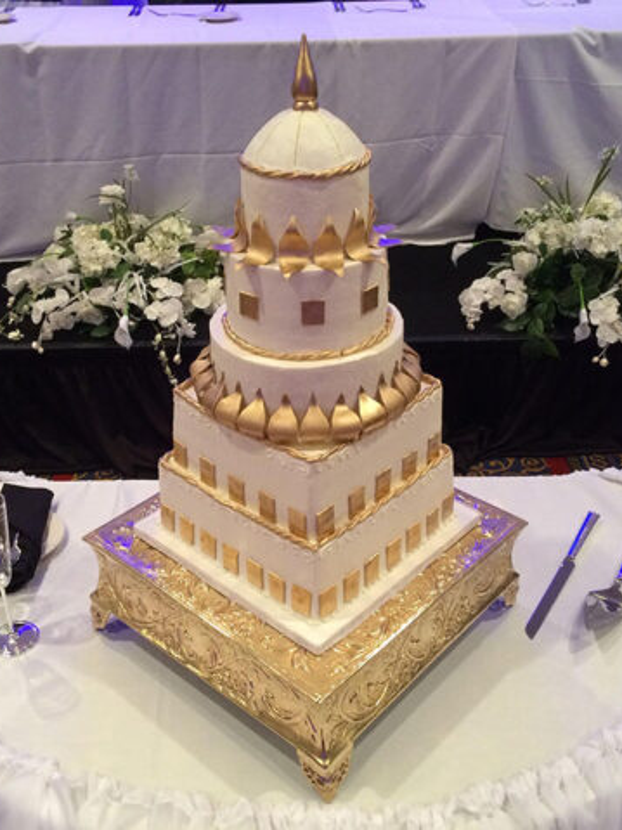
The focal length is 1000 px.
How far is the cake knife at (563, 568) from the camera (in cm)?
165.6
